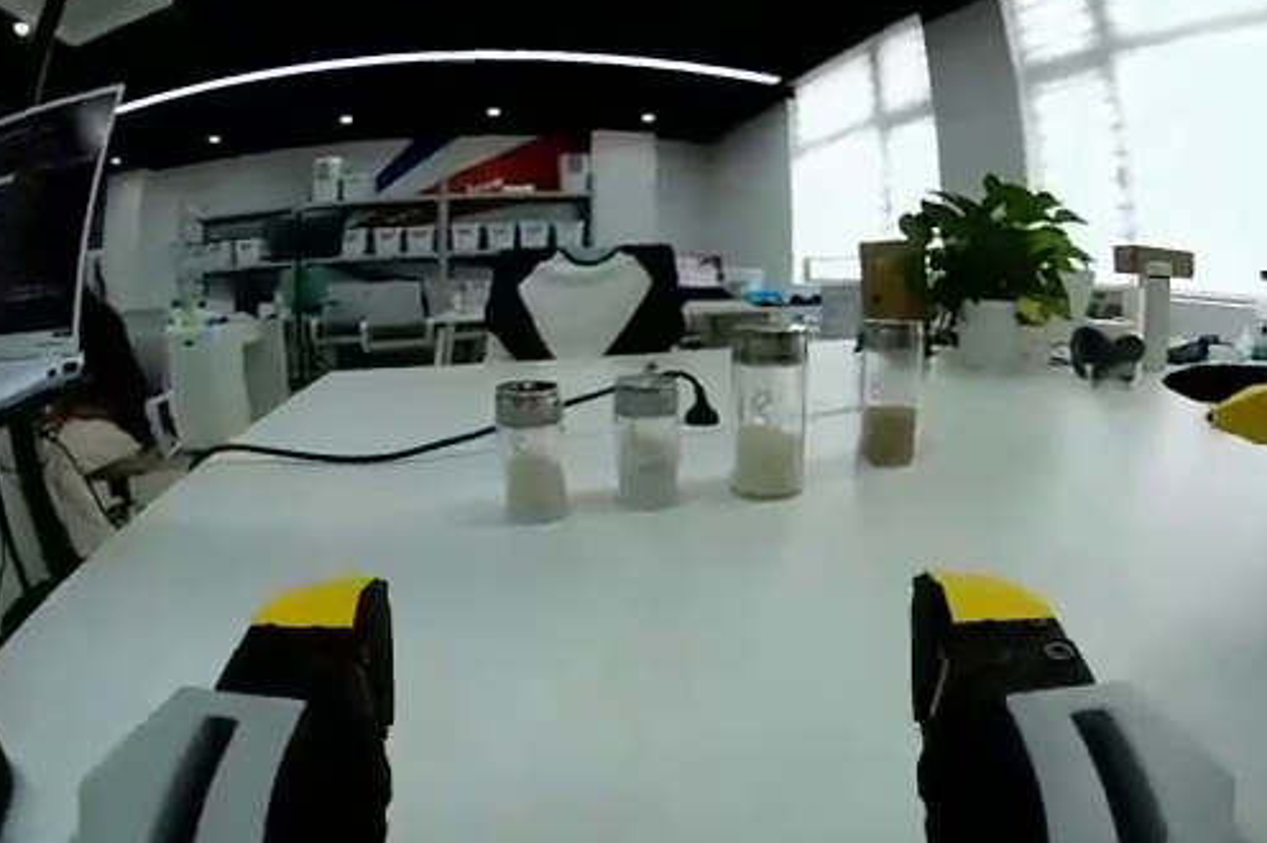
> Reading the picture as a north-up map, is the potted plant further north than the seasoning bottle at column 647, row 397?
yes
> Taking x as the pixel column, increasing rightward, which object would argmin over x return: the seasoning bottle at column 647, row 397 or the potted plant?
the seasoning bottle
> Sliding the potted plant toward the seasoning bottle at column 647, row 397? Push it left or right, as the camera sees it?
left
> Treated as a south-up map, would the seasoning bottle at column 647, row 397 lie to the south of the potted plant?
no
> Judging sizes from this photo as if everything were the same distance away, would you underestimate or overestimate the size of the seasoning bottle at column 647, row 397 relative to the potted plant?
overestimate
